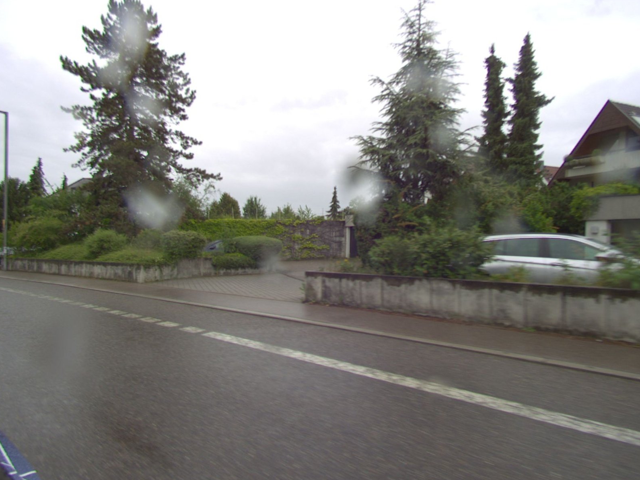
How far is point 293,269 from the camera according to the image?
66.6 ft

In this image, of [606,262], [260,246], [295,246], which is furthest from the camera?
[295,246]

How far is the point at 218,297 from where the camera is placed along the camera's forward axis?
9895 millimetres

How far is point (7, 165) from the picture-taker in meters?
20.7

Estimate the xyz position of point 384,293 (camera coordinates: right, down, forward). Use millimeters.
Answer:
(1214, 974, 7587)

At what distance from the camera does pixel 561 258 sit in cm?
703

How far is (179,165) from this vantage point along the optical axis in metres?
21.5

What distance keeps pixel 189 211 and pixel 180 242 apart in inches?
312

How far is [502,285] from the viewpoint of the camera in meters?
6.22

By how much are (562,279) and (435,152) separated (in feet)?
28.0

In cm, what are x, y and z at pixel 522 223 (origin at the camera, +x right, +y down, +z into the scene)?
(748, -61, 1498)

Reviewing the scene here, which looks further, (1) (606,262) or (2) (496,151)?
(2) (496,151)

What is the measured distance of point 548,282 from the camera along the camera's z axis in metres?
6.62

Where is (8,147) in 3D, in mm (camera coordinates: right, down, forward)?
(-16264, -4719, 20674)

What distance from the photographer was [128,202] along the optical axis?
68.9 feet

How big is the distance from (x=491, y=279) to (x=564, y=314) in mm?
1072

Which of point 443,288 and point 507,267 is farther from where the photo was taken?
point 507,267

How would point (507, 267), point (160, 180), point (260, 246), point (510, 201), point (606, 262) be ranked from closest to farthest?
point (606, 262) → point (507, 267) → point (510, 201) → point (260, 246) → point (160, 180)

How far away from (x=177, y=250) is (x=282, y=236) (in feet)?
39.5

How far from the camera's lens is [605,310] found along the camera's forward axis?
5.39m

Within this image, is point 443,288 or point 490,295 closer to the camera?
point 490,295

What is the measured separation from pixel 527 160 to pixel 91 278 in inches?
944

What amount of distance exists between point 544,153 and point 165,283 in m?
22.4
